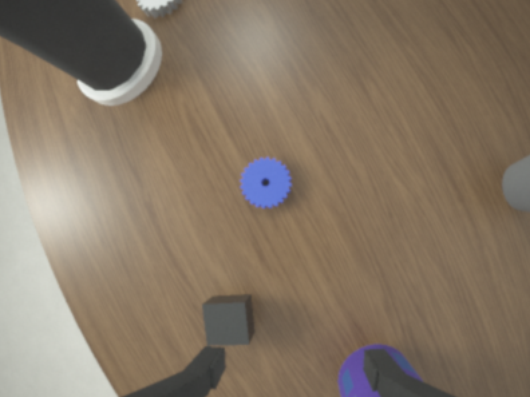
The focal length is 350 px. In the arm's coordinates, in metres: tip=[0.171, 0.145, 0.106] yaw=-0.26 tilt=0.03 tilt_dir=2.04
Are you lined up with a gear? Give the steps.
Gear: at (257, 179)
Where the gripper would land: (298, 294)
Gap right in the picture ~ -0.035 m
Gap up in the picture ~ 0.096 m
Picture right, in the arm's axes = (cos(yaw), sin(yaw)) = (cos(-0.26), sin(-0.26)) = (0.966, -0.257)
Picture up, in the arm's axes = (-sin(yaw), cos(yaw)) = (0.257, 0.966)
Move = gap right * picture right + gap up * picture up = -0.035 * (0.966, -0.257) + 0.096 * (0.257, 0.966) = (-0.009, 0.102) m
New position = tip + move = (0.171, 0.145) + (-0.009, 0.102) = (0.162, 0.247) m
Distance to move = sqrt((-0.009)**2 + 0.102**2) = 0.102 m
Lined up (within 0.02 m)? 0.102 >= 0.02, so no
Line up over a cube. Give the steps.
Cube: at (228, 320)
Where the gripper would land: (298, 294)
Gap right in the picture ~ -0.055 m
Gap up in the picture ~ -0.015 m
Picture right, in the arm's axes = (cos(yaw), sin(yaw)) = (cos(-0.26), sin(-0.26)) = (0.966, -0.257)
Picture up, in the arm's axes = (-sin(yaw), cos(yaw)) = (0.257, 0.966)
Move = gap right * picture right + gap up * picture up = -0.055 * (0.966, -0.257) + (-0.015) * (0.257, 0.966) = (-0.057, 0.000) m
New position = tip + move = (0.171, 0.145) + (-0.057, 0.000) = (0.114, 0.145) m
Distance to move = sqrt((-0.057)**2 + 0.000**2) = 0.057 m
Lined up already (within 0.02 m)? 0.057 >= 0.02, so no
